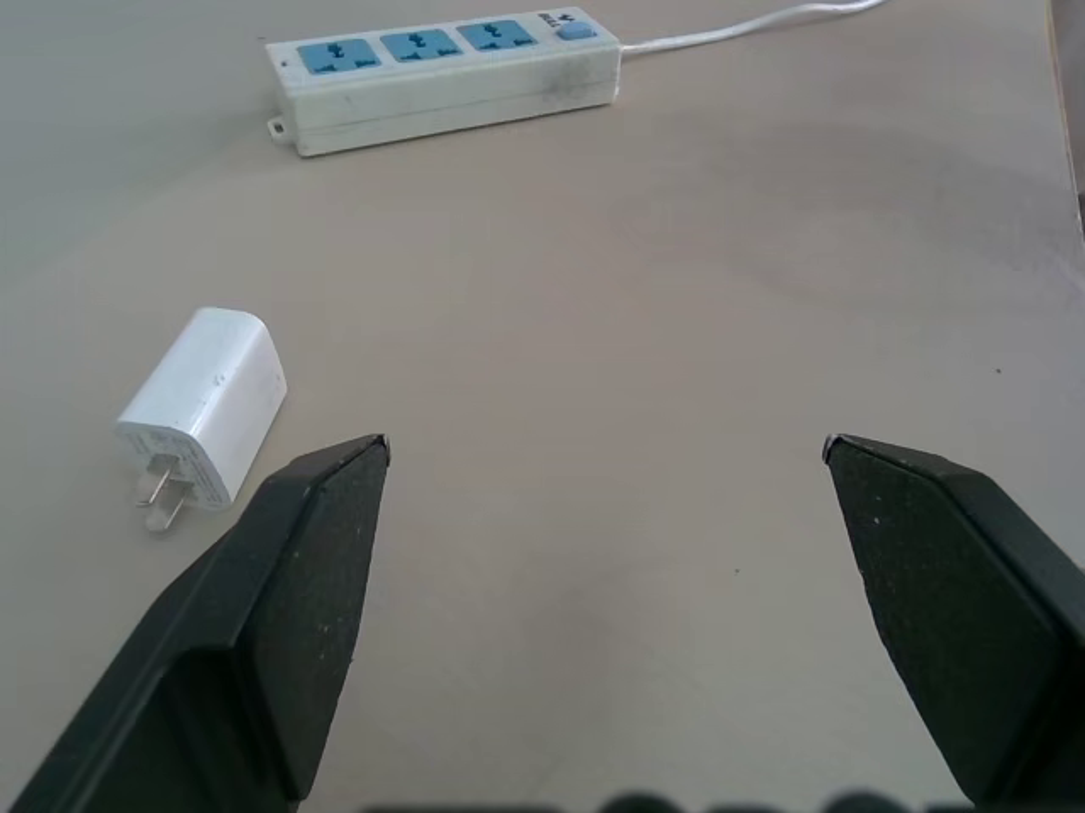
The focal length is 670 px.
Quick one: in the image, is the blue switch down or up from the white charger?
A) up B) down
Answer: A
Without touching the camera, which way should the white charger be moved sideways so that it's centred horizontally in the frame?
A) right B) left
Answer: A
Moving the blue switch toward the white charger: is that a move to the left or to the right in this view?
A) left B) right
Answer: A
